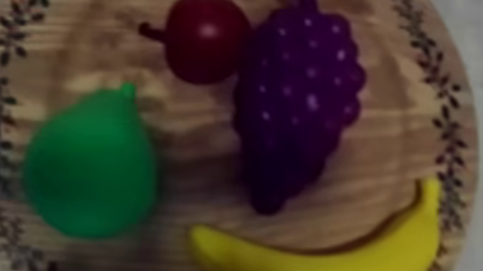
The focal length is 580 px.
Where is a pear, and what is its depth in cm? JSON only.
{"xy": [90, 169], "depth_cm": 25.5}
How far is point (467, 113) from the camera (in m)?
0.323
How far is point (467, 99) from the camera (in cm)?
32.4
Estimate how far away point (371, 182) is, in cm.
32.0
